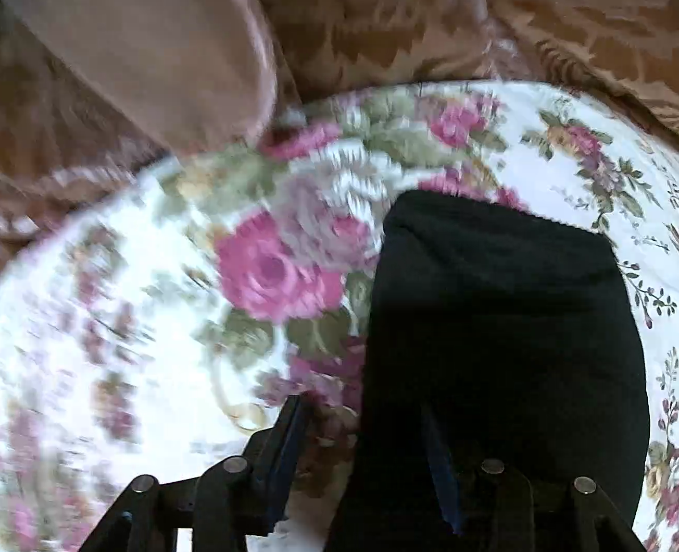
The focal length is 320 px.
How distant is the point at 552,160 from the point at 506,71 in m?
0.125

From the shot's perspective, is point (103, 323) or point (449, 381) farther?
point (103, 323)

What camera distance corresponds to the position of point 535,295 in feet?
0.395

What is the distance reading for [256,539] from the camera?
9.4cm

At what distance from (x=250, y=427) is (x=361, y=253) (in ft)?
0.288

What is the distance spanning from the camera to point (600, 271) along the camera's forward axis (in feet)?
0.403

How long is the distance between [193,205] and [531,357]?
0.185 metres

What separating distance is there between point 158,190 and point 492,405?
0.217 meters

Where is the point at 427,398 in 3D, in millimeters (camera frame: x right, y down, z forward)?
(32, 44, 108)

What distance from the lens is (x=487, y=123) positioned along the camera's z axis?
17.7cm

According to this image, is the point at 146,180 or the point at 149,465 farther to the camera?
the point at 146,180

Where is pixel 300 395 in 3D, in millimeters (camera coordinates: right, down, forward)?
(-16, 46, 118)

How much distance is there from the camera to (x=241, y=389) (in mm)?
123

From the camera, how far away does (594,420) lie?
90mm

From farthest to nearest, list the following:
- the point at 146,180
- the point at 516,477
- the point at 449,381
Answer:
the point at 146,180
the point at 449,381
the point at 516,477

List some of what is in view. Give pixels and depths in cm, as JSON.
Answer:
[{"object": "bedspread", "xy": [130, 321], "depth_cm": 14.3}]

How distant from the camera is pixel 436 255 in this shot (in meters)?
0.135

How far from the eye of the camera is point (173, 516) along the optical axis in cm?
5.6
